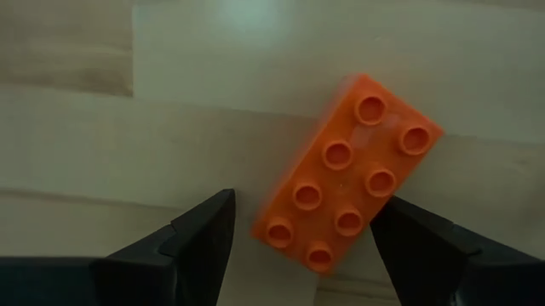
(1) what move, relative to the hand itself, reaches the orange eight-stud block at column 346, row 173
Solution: 10 mm to the right, 22 mm up and 22 mm back.
